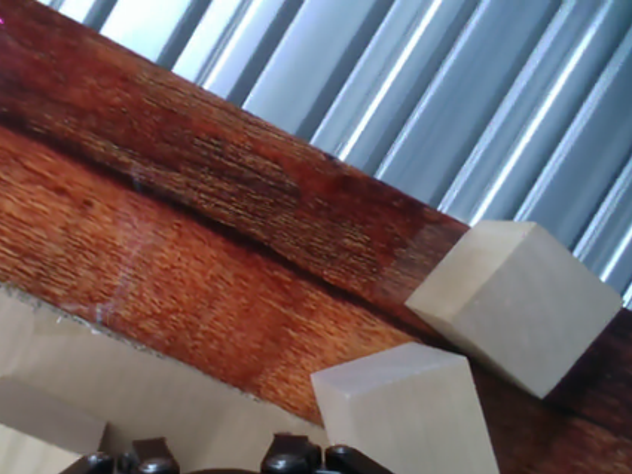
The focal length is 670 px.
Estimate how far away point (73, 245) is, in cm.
34.2
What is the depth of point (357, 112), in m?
0.351
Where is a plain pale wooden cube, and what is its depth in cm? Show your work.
Pixel: (513, 299)
Opposite edges: (452, 248), (579, 355)
Size in pixels = sqrt((579 - 452)^2 + (355 - 248)^2) = 166 px
True size ≈ 7.8 cm
Depth = focal length * true size / size in pixels = 670 * 7.8 / 166 = 31.5 cm
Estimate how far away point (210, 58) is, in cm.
34.2
